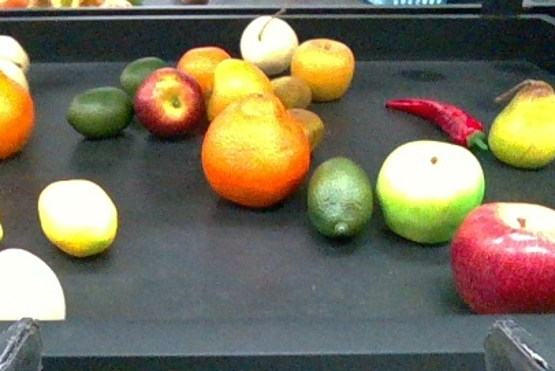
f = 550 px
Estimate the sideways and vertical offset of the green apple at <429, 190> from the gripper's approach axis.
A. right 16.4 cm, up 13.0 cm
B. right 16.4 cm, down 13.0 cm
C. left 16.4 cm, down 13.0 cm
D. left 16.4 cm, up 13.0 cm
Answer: B. right 16.4 cm, down 13.0 cm
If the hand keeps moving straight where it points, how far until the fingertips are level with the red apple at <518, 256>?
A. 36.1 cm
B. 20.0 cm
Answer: B. 20.0 cm
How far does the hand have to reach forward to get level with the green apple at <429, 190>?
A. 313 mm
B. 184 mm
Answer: A. 313 mm
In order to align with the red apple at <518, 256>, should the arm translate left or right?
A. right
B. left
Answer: A. right
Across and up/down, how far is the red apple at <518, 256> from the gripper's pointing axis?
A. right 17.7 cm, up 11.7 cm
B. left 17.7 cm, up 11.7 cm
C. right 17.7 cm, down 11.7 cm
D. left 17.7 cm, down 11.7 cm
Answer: C. right 17.7 cm, down 11.7 cm
